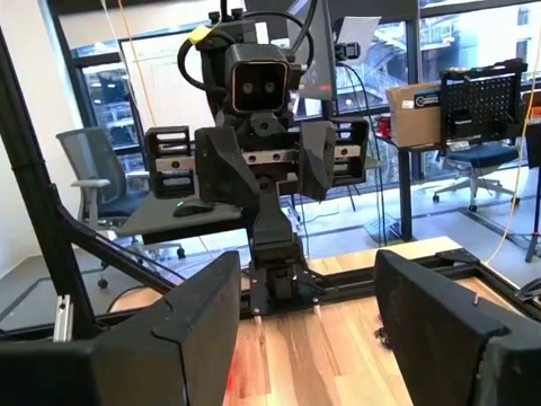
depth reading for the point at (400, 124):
2.3 meters
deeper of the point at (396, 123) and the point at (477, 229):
the point at (477, 229)
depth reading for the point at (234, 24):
0.3 meters
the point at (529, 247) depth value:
2.4 meters
